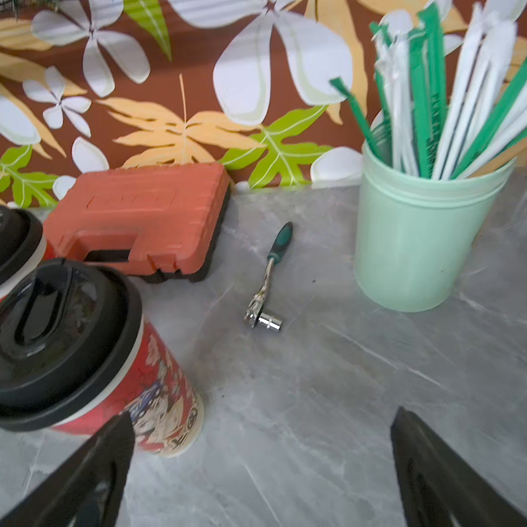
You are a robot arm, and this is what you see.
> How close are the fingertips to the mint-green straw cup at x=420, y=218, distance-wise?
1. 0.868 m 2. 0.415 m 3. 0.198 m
3
